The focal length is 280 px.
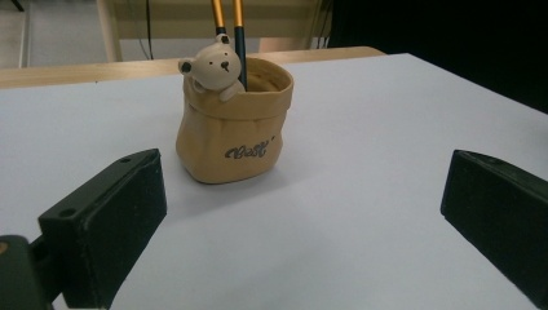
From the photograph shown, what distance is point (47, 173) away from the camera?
195 mm

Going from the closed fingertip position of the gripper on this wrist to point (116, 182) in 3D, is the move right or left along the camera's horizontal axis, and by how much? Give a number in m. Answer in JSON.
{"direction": "left", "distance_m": 0.050}

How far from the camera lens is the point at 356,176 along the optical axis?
0.816ft

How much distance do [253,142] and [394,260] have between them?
124 millimetres

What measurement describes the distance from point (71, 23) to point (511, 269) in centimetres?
306.7

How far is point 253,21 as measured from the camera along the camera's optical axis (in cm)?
160.3

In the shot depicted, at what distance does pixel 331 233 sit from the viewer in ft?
0.639

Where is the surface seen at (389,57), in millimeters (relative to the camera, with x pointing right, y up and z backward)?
(234, 193, -556)

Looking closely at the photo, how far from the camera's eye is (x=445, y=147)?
12.40 inches

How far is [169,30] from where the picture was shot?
4.627 ft

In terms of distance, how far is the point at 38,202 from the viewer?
176 millimetres

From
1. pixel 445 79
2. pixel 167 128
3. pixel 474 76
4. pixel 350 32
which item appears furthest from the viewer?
pixel 350 32

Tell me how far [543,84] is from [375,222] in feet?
3.175

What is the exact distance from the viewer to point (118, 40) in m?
1.332

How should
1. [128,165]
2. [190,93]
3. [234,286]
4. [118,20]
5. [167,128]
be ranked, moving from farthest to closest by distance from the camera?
[118,20]
[167,128]
[190,93]
[234,286]
[128,165]

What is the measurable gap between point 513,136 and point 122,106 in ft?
1.563

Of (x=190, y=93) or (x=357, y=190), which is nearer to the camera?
(x=190, y=93)

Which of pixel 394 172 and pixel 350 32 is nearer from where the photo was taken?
pixel 394 172

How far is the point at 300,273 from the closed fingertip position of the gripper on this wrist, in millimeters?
86

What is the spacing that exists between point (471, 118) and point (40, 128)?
19.66 inches

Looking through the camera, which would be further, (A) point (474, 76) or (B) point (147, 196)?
(A) point (474, 76)

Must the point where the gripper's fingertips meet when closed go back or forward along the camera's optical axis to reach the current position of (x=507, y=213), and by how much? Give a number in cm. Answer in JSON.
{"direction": "back", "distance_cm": 4.3}

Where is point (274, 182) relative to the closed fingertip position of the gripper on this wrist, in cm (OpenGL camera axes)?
(-0.9, -1.6, -11.2)

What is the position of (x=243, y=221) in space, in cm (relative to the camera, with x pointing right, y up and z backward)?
(-2.0, -4.6, -19.1)

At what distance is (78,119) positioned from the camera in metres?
0.248

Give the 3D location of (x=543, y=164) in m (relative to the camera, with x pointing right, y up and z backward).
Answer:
(0.313, -0.012, -0.321)

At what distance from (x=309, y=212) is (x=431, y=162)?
16.1 cm
